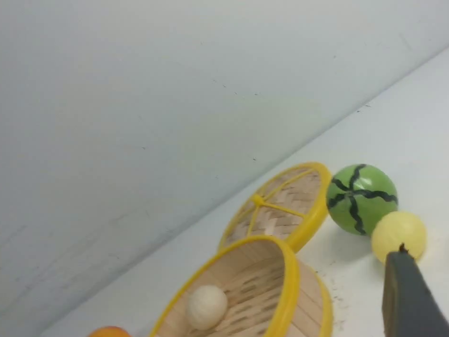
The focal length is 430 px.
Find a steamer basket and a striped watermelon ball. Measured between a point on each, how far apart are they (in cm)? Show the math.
Steamer basket: at (297, 302), depth ≈ 38.7 cm
Striped watermelon ball: at (362, 192), depth ≈ 42.2 cm
Offset in the image plane ≈ 11.8 cm
Depth offset = 42.2 - 38.7 = 3.5 cm
Distance = sqrt(offset in the image plane^2 + depth offset^2) = sqrt(11.8^2 + 3.5^2) = 12.3 cm
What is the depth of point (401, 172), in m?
0.516
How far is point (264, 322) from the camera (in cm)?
44.0
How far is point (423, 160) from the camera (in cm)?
50.1
